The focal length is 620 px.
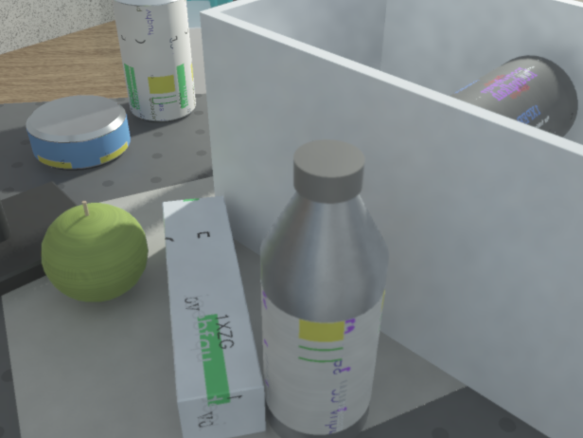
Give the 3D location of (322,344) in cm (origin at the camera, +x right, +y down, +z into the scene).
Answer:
(1.4, 5.7, 28.5)

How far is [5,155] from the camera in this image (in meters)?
0.577

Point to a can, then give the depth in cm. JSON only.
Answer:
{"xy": [79, 132], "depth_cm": 54.1}

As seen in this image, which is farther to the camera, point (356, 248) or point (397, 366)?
point (397, 366)

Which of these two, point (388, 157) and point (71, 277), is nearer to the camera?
point (388, 157)

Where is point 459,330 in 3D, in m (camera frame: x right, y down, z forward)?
(0.097, 0.064, 0.354)

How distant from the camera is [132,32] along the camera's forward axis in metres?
0.571

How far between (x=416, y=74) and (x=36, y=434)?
1.279 ft

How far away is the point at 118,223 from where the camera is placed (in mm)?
403

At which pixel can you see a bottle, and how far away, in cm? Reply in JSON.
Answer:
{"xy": [322, 301], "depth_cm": 26.8}

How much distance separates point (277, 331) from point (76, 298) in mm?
173

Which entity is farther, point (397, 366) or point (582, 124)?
point (582, 124)

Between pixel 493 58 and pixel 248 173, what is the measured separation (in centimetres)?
21.1

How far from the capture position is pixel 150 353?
0.391 meters

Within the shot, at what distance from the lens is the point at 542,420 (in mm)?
340

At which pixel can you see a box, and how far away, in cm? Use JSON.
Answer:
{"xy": [210, 325], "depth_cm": 35.6}

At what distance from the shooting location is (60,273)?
392 mm

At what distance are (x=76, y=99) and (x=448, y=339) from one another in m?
0.413

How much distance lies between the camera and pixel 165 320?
41.3 centimetres

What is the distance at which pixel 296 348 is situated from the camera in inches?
11.44
